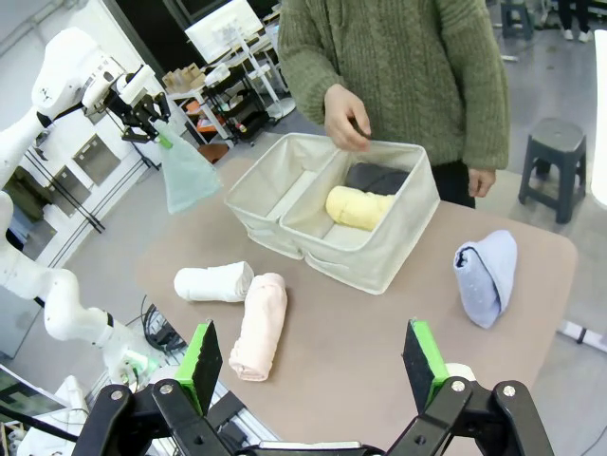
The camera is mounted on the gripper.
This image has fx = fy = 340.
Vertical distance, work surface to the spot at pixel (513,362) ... 0.0 centimeters
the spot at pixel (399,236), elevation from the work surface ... 7.3 centimeters
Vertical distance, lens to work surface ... 57.7 centimeters
